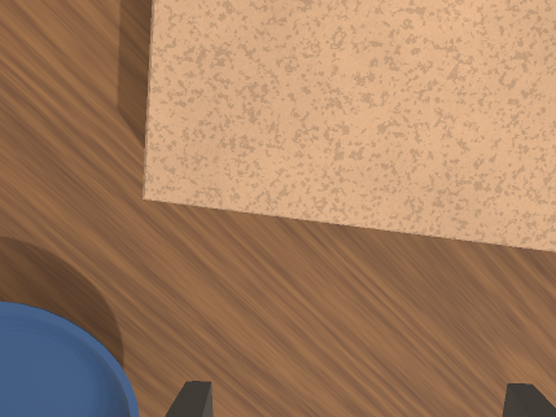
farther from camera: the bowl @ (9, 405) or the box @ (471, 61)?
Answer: The bowl
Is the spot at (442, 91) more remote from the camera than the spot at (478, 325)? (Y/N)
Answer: N
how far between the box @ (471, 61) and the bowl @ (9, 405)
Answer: 193 millimetres
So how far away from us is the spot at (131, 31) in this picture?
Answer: 181 millimetres
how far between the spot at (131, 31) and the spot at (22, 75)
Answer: 36 millimetres
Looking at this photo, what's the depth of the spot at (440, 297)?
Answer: 208 millimetres
